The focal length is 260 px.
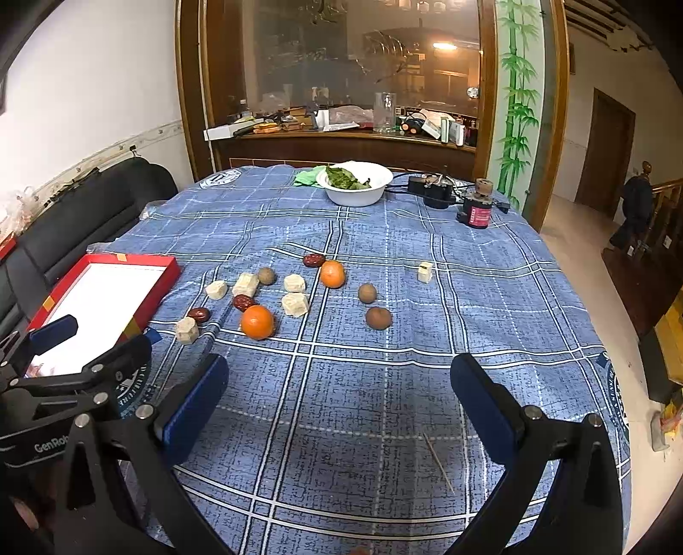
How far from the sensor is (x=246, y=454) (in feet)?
0.51

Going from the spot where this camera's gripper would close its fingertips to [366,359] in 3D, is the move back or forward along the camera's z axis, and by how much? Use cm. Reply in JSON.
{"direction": "forward", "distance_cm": 9.3}

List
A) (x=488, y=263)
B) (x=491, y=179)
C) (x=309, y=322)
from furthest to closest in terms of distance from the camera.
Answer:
1. (x=491, y=179)
2. (x=488, y=263)
3. (x=309, y=322)

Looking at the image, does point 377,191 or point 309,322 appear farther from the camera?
point 377,191

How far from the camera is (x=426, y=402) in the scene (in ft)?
0.61

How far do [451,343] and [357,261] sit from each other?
0.16m

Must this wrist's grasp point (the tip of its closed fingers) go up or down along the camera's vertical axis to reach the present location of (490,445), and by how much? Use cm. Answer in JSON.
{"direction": "down", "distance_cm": 1.8}

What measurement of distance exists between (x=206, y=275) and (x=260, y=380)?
0.16 meters

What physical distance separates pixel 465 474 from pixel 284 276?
0.28 metres

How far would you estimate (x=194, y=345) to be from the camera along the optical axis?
0.761 ft

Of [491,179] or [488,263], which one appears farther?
[491,179]

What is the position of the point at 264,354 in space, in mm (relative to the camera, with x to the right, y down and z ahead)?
(-67, 66, 228)

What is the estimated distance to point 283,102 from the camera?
0.96 meters

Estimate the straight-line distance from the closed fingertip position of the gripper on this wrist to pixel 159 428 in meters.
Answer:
0.09

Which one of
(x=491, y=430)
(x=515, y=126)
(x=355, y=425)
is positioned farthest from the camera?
(x=515, y=126)

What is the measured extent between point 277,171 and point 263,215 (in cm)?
26.0

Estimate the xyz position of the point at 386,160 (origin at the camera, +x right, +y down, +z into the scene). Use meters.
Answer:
(0.151, -0.379, 0.751)

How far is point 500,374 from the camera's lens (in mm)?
196

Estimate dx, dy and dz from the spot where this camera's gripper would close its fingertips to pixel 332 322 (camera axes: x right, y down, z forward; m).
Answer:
(-0.007, 0.003, 0.129)

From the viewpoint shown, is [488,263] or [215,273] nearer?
[215,273]

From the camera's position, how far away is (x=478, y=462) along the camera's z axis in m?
0.14

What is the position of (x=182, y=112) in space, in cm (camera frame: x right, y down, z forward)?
(-82.5, -89.4, 99.2)

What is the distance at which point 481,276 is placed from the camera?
0.998 feet

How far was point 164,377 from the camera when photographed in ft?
0.66

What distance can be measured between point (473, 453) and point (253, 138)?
110.5 centimetres

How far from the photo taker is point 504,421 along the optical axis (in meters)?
0.06

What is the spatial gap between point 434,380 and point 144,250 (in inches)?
19.48
